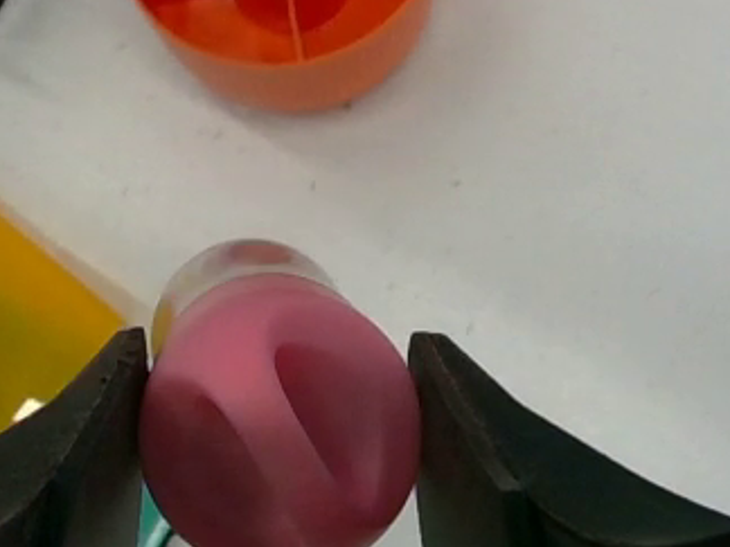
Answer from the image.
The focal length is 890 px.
Operator: How far is the spot at (665,201) from me, looking through this camera? Report lengths in millimetres. A rough figure will do.
Robot: About 458 mm from the camera.
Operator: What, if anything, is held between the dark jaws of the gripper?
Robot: The gripper is holding an object with a rounded pink top and a clear part behind it.
Operator: Let me know the depth of the pink-ended tube @ (280,446). Report lengths in millimetres. A rough figure will do.
Robot: Maybe 121 mm.
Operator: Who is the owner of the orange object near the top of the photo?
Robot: The photo cannot tell.
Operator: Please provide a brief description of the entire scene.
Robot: Two dark gripper jaws hold an object with a pink, rounded top over a pale surface marked with small specks. A round orange object is partly visible at the top, and a yellow item lies at the left edge. A little teal can also be seen near the bottom left.
Operator: Any idea how far the pink-ended tube @ (280,446) is from the spot at (361,363)? Report lengths in millimetres. A rough figure will do.
Robot: Roughly 17 mm in a straight line.
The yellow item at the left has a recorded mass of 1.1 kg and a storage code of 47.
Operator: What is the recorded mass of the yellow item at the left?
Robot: 1.1 kg
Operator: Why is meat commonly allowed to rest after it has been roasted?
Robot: Resting allows the juices to redistribute, so that less liquid is lost when the meat is carved.
